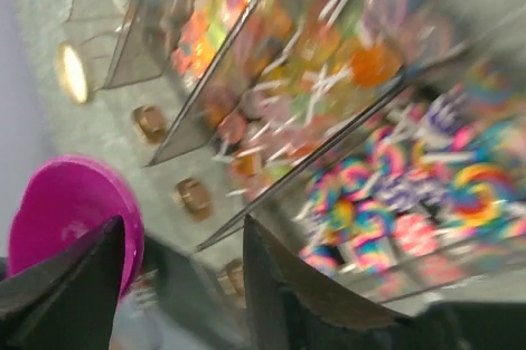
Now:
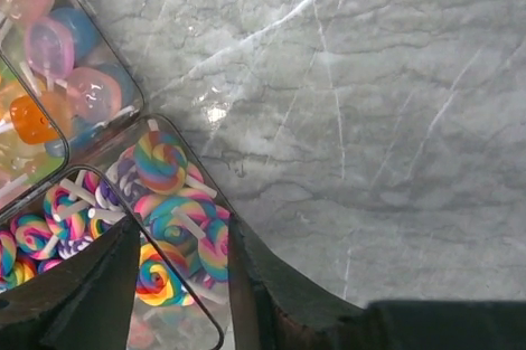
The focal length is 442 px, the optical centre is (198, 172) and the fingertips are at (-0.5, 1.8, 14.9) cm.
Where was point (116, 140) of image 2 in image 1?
[442, 76]
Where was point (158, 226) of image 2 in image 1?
[485, 148]
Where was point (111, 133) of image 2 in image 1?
[437, 71]
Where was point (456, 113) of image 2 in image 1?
out of view
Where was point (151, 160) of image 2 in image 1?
[483, 87]
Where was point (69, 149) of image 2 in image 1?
[395, 86]
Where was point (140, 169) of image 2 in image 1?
[466, 96]
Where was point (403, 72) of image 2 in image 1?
out of view
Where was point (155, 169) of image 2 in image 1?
[486, 95]
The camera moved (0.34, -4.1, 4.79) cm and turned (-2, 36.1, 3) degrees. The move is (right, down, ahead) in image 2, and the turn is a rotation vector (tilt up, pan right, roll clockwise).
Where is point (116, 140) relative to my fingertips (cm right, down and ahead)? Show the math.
In image 1: (442, 76)
Lens distortion: small
Corrected for the turn = (442, 76) rotated by (2, -36.1, -3) degrees = (138, 67)
Parallax in y = 67 - 140 = -73 px
Pixels from centre = 67 - 172 = -105 px
Depth = (focal length × move down - pixels from centre × move ahead) / parallax = (442 × (-4.1) - (-105) × 4.79) / (-73) = (-1812.2 - (-502.95)) / (-73) = -1309.25 / (-73) = 17.9 cm
Right of the camera = (x - centre x) × depth / focal length = (116 - 198) × 17.9 / 442 = -3.3 cm
Down from the camera = (y - centre y) × depth / focal length = (140 - 172) × 17.9 / 442 = -1.3 cm
From the fingertips = (right, down, depth) - fingertips = (-3.3, -1.3, 17.9) - (-0.5, 1.8, 14.9) = (-2.8, -3.1, 3.0) cm
Between the fingers? no
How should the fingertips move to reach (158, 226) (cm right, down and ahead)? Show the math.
In image 1: (485, 148)
Lens distortion: small
Corrected for the turn = (485, 148) rotated by (2, -36.1, -3) degrees = (173, 131)
Parallax in y = 131 - 226 = -95 px
Pixels from centre = 131 - 172 = -41 px
Depth = (focal length × move down - pixels from centre × move ahead) / parallax = (442 × (-4.1) - (-41) × 4.79) / (-95) = (-1812.2 - (-196.39)) / (-95) = -1615.81 / (-95) = 17.0 cm
Right of the camera = (x - centre x) × depth / focal length = (158 - 198) × 17.0 / 442 = -1.5 cm
Down from the camera = (y - centre y) × depth / focal length = (226 - 172) × 17.0 / 442 = 2.1 cm
From the fingertips = (right, down, depth) - fingertips = (-1.5, 2.1, 17.0) - (-0.5, 1.8, 14.9) = (-1.0, 0.3, 2.1) cm
Between the fingers? maybe
